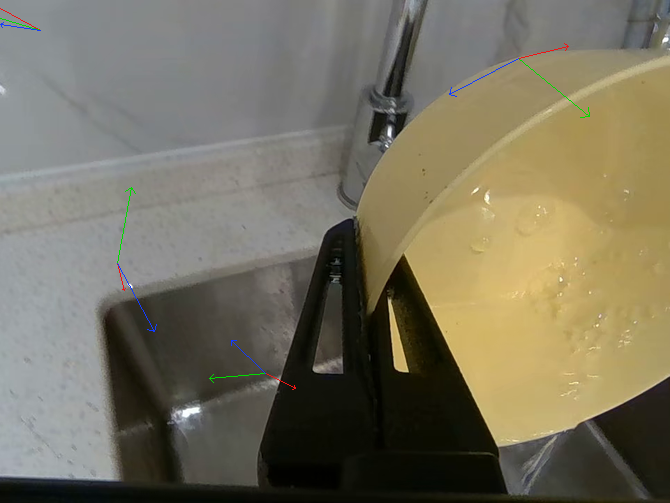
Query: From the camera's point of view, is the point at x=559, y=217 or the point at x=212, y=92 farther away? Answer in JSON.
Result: {"result": "point at x=212, y=92"}
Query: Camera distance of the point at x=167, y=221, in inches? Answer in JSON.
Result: {"result_in": 15.6}
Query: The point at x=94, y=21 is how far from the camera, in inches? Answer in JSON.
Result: {"result_in": 13.6}
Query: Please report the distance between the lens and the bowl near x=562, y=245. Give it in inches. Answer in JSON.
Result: {"result_in": 7.1}
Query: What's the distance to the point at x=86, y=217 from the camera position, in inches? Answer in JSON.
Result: {"result_in": 15.4}
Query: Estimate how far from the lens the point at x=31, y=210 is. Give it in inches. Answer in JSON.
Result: {"result_in": 15.0}
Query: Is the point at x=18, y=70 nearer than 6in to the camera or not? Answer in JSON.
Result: {"result": false}
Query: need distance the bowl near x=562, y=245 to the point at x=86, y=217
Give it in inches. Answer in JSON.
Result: {"result_in": 14.8}
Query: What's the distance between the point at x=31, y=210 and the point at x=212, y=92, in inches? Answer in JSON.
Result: {"result_in": 7.6}
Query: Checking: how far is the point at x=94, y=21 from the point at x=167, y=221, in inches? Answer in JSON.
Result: {"result_in": 6.6}
